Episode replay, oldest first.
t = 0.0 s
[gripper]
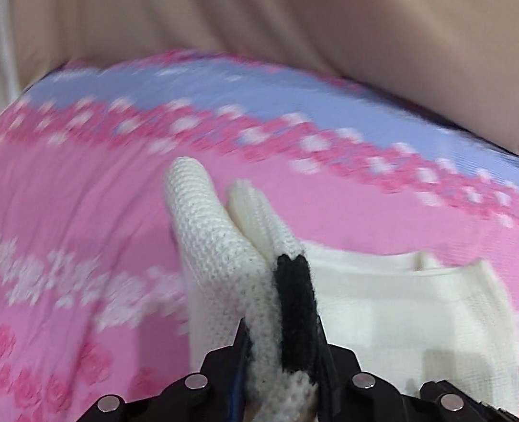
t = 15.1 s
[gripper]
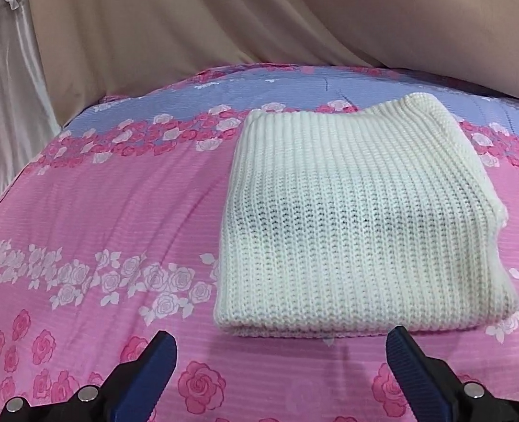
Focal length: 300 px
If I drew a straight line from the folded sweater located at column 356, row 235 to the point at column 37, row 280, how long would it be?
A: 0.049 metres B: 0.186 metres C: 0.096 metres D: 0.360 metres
D: 0.360 metres

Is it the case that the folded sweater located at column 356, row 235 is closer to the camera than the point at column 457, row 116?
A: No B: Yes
B: Yes

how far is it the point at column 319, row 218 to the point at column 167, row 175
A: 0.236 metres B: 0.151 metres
A: 0.236 metres

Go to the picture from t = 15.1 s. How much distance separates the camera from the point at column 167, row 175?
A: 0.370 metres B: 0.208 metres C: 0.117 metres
A: 0.370 metres

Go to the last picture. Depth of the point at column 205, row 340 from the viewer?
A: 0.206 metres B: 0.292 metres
A: 0.206 metres

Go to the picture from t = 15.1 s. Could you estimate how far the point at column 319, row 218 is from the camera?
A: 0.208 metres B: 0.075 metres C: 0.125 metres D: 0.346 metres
A: 0.208 metres

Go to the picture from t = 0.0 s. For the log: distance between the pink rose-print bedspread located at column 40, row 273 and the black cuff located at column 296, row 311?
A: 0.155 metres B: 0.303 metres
B: 0.303 metres

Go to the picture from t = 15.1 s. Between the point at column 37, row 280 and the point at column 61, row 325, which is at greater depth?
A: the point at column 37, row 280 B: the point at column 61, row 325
A: the point at column 37, row 280

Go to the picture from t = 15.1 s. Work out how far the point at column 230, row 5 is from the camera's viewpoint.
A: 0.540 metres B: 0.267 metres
A: 0.540 metres

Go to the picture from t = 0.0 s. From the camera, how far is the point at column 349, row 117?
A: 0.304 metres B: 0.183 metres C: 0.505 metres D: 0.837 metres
C: 0.505 metres

